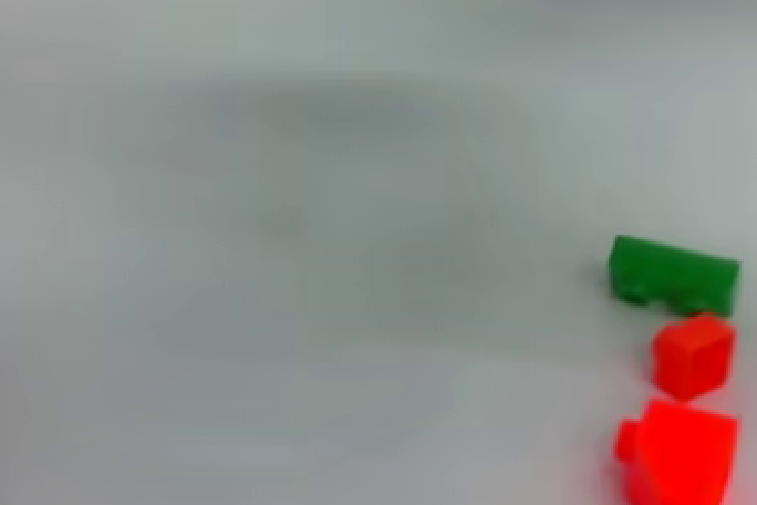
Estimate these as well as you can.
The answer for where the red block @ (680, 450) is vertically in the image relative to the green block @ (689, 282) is down.
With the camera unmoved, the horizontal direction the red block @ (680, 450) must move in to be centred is left.
